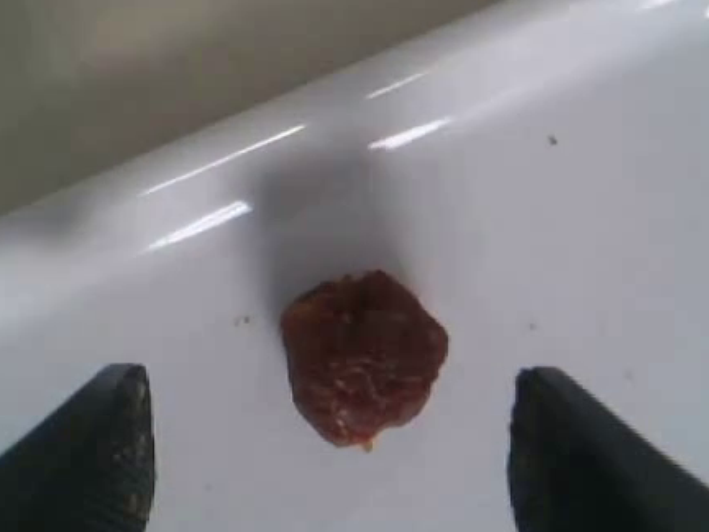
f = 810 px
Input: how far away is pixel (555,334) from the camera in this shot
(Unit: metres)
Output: 0.161 m
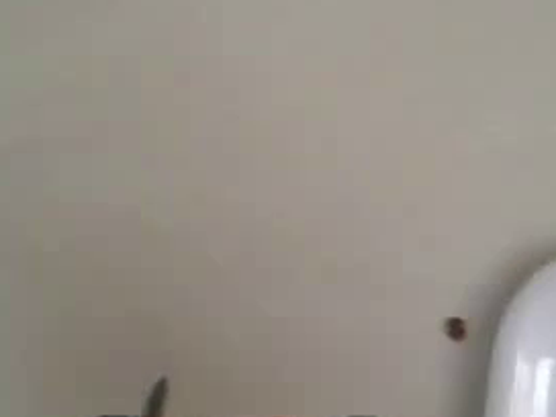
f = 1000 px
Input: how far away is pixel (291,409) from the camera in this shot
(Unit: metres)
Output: 0.317 m
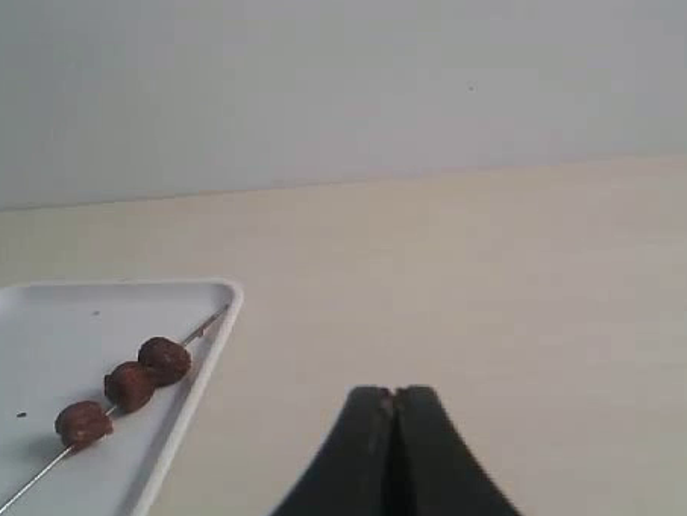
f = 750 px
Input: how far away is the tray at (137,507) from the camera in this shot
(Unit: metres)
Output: 0.368 m
